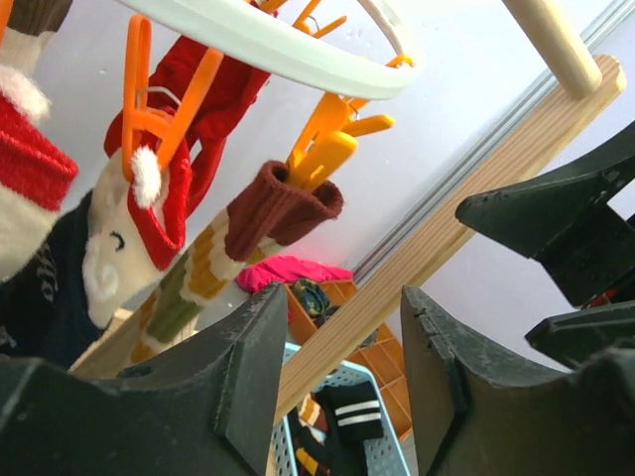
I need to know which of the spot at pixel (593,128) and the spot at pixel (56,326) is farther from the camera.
spot at pixel (593,128)

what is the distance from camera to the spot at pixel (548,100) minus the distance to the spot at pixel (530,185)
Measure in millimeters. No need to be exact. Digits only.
146

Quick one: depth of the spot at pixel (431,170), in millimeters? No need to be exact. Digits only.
953

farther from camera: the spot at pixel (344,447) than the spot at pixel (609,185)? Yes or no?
yes

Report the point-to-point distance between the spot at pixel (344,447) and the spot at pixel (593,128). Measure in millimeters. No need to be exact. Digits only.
778

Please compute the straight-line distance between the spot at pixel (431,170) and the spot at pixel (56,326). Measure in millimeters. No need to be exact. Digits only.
879

